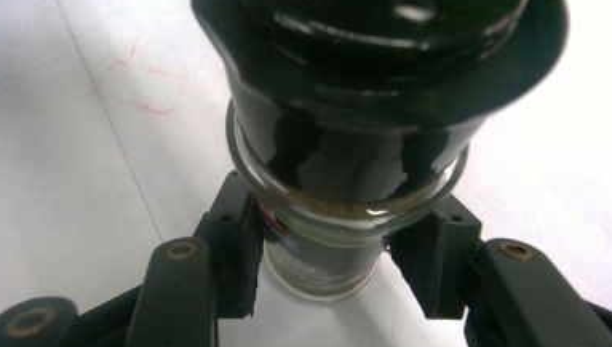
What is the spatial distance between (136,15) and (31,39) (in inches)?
2.18

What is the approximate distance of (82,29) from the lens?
0.183 m

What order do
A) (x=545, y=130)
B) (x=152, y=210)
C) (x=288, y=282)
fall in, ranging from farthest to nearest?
1. (x=545, y=130)
2. (x=152, y=210)
3. (x=288, y=282)

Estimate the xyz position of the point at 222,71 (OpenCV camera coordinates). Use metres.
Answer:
(-0.041, -0.051, 0.172)

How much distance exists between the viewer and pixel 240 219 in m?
0.070

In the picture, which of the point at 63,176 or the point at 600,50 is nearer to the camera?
the point at 63,176

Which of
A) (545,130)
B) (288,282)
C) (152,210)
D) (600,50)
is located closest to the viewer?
(288,282)

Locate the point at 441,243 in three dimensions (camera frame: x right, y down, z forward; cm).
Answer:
(2.7, 1.4, 7.1)

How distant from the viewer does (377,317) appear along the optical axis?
11.9 cm

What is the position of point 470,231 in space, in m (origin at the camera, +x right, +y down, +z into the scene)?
(0.033, 0.012, 0.071)

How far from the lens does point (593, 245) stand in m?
0.133

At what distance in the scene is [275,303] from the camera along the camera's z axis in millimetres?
120

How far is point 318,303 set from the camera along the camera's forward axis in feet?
0.396

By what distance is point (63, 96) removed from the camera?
16.1 cm

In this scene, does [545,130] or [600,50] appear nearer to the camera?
[545,130]

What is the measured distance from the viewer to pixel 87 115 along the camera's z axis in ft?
0.512

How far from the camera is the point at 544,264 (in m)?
0.062

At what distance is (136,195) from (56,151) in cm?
4.5

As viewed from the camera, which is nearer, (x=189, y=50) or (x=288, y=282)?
(x=288, y=282)

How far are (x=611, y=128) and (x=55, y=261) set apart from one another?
0.780 feet

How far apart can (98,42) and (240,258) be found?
17.0 cm

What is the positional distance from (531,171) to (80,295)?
0.181 m
